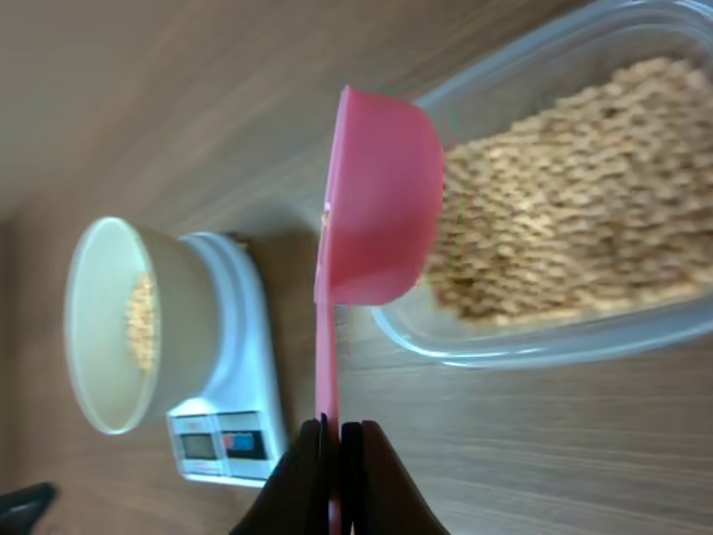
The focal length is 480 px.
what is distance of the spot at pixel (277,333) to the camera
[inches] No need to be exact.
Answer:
15 inches
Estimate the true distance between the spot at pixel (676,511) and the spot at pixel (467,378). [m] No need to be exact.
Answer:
0.11 meters
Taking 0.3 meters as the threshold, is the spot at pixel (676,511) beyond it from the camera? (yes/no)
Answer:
no
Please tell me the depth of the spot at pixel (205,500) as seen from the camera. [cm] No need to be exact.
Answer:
46 centimeters
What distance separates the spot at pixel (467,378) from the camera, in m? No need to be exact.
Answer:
0.28 meters
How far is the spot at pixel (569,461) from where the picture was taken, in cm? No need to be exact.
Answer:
24 centimeters
